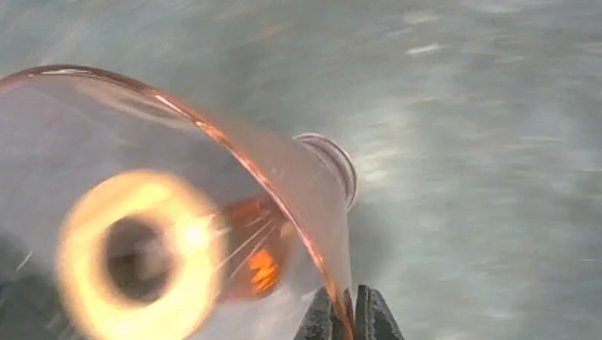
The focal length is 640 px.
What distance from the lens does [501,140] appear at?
1.476ft

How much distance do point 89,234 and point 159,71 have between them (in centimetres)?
41.1

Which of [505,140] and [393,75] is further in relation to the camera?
[393,75]

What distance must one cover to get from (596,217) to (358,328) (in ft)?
1.180

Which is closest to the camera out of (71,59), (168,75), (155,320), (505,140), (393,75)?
(155,320)

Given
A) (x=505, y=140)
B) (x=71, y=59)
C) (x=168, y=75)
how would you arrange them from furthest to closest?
(x=71, y=59) → (x=168, y=75) → (x=505, y=140)

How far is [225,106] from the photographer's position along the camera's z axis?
0.552 m

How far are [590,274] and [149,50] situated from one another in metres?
0.414

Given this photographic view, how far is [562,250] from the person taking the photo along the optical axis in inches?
16.81

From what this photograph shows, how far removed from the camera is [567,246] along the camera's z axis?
42.6 cm

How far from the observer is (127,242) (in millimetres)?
192

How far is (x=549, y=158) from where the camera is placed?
43.4 cm

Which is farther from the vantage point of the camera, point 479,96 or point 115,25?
point 115,25

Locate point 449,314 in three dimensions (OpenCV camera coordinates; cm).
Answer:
(11.2, 10.8, 46.1)

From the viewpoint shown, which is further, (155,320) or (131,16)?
(131,16)

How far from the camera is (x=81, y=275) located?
0.192 m

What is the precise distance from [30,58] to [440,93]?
1.347ft

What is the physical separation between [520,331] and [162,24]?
0.397 metres

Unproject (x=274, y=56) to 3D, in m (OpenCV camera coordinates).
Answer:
(-0.020, -0.092, 0.533)

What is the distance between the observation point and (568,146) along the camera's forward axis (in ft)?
1.408

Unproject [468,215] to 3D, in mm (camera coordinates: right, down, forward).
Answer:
(124, 34, 457)

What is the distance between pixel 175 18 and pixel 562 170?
1.151ft

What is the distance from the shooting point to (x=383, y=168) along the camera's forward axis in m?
0.488
